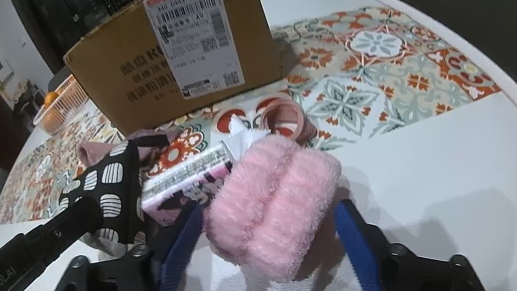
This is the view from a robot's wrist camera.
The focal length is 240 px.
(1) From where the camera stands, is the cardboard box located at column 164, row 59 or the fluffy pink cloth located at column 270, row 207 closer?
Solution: the fluffy pink cloth
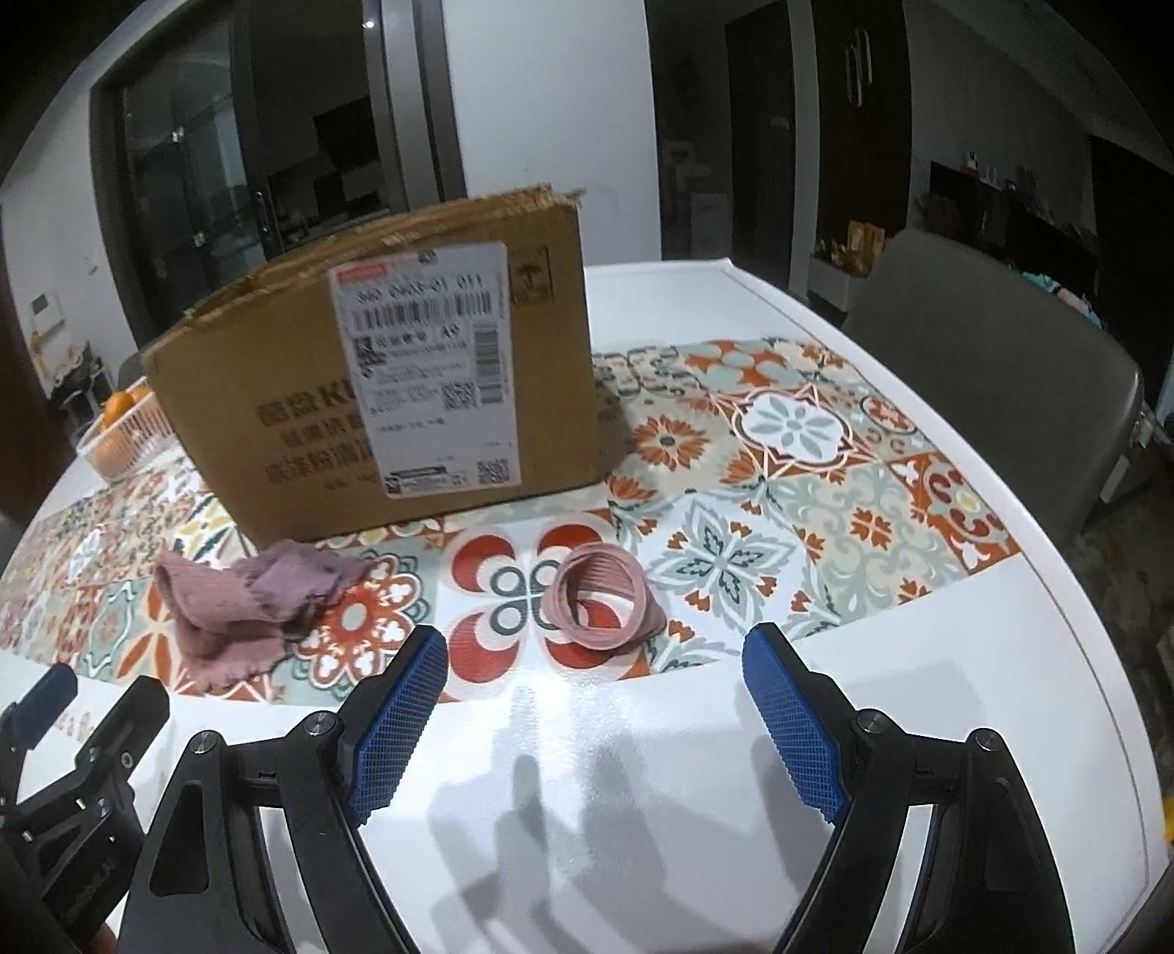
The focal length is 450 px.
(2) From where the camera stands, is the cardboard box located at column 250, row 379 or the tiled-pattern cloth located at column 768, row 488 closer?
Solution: the cardboard box
